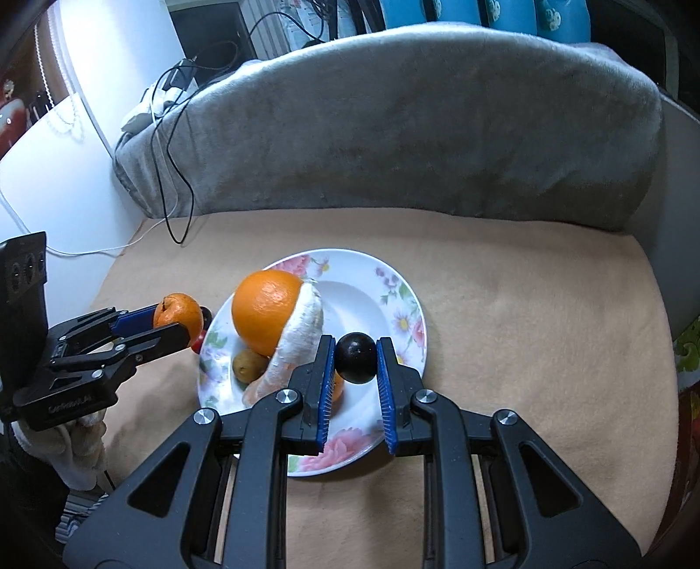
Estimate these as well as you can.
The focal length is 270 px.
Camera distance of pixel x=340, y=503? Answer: 12.4cm.
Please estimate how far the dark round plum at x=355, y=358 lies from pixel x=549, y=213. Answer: 24.6cm.
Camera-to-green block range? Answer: Not in frame.
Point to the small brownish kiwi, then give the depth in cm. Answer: x=249, y=363, 18.3cm
